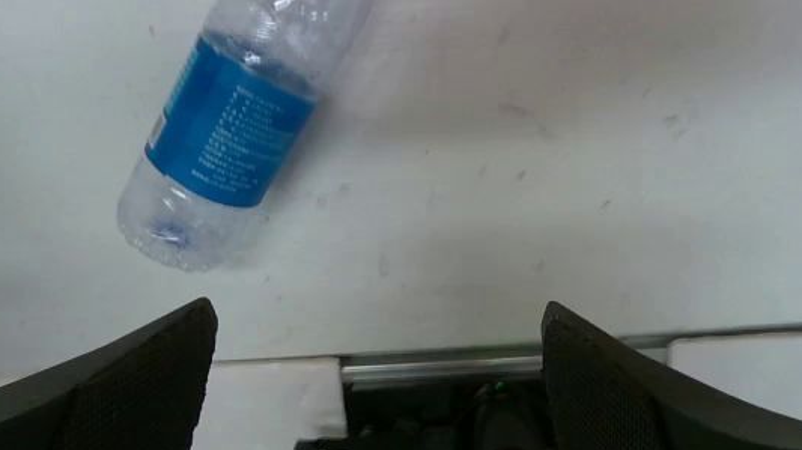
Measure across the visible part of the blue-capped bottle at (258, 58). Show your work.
Real size ≈ 5.9 cm
Edges: (202, 30), (322, 90)
Size in pixels = √((322 − 202)² + (90 − 30)²) = 134 px
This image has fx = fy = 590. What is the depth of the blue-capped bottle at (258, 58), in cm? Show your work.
Depth = focal length × real size ÷ size in pixels = 590 × 5.9 ÷ 134 = 26.0 cm
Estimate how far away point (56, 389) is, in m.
0.088
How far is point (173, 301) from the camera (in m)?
0.367
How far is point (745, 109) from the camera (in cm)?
31.4
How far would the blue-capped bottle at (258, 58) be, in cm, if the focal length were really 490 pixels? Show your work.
Depth = focal length × real size ÷ size in pixels = 490 × 5.9 ÷ 134 = 21.6 cm
